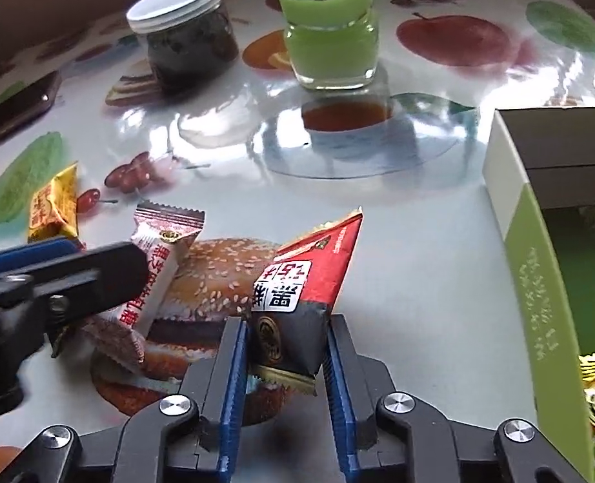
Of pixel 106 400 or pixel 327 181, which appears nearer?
pixel 106 400

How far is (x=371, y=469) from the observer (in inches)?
2.61

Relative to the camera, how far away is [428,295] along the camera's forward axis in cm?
13.8

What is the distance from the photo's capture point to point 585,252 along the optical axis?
12.9cm

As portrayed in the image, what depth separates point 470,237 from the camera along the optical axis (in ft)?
0.48

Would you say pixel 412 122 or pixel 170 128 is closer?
pixel 412 122

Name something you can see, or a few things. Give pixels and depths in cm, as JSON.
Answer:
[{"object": "red-and-black packet", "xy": [305, 296], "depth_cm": 10.9}]

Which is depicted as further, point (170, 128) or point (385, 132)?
point (170, 128)

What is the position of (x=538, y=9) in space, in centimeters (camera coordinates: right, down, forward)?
(20.5, -19.0, 24.5)

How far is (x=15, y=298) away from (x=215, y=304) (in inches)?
3.44

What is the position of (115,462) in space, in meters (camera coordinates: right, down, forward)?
(-0.033, 0.042, 0.060)

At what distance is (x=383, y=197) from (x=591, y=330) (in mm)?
103

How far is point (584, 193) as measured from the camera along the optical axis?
0.464 feet

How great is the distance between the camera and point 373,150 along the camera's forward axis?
185 mm

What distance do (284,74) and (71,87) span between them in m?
0.22

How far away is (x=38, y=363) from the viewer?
0.15 meters

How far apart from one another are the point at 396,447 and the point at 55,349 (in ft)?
0.49

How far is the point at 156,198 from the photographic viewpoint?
193 mm
